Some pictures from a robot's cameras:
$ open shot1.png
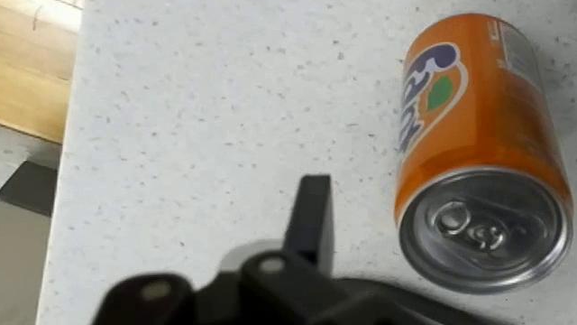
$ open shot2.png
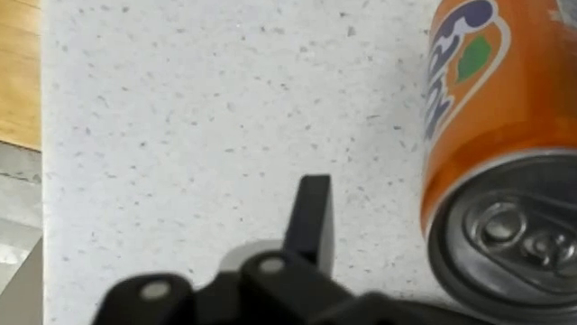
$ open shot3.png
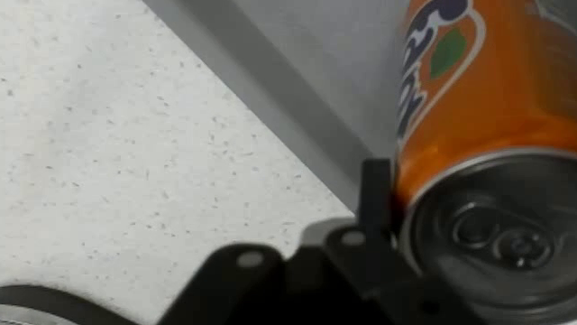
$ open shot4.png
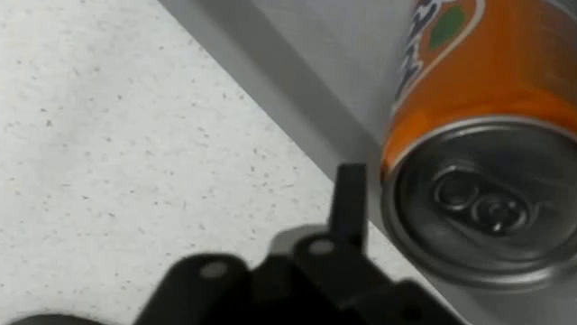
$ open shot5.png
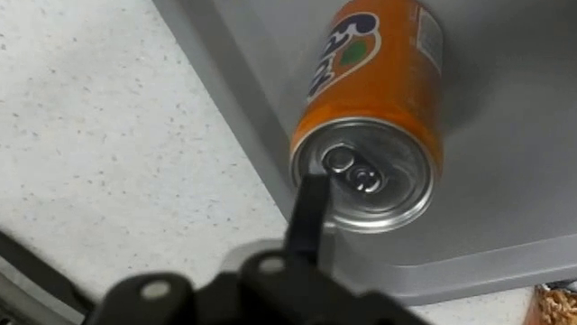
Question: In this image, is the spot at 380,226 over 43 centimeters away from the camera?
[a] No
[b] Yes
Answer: [a]

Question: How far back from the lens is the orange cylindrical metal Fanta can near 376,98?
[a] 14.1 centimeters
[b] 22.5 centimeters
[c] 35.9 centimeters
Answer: [b]

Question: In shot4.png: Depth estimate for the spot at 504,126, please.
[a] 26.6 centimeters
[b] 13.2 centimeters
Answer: [b]

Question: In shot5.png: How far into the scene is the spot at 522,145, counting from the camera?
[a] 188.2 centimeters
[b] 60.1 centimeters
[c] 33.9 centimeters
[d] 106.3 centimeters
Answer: [c]

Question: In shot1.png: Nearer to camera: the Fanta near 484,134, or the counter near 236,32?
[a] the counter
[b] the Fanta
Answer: [b]

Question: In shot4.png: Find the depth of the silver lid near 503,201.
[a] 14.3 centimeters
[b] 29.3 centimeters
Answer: [a]

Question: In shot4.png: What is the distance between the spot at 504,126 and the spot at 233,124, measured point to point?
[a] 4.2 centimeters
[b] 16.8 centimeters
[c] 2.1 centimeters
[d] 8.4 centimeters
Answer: [b]

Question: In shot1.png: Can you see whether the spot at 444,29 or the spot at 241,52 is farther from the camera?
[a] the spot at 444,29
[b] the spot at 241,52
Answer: [b]

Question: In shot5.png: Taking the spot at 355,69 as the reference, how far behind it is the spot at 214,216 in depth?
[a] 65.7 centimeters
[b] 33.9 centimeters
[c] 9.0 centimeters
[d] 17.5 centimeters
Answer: [d]

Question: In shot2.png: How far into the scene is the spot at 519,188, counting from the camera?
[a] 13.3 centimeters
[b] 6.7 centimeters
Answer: [a]

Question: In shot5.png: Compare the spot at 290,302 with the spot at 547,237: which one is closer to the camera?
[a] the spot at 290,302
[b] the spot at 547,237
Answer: [a]

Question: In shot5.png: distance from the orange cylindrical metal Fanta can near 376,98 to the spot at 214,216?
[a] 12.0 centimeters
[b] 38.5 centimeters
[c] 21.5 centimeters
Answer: [c]

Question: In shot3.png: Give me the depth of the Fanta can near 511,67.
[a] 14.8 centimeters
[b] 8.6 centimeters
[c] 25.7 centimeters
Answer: [a]

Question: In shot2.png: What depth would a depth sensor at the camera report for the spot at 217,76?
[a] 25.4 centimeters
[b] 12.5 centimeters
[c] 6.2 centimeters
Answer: [a]

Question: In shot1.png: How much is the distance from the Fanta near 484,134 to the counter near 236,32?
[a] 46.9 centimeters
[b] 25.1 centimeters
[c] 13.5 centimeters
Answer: [c]

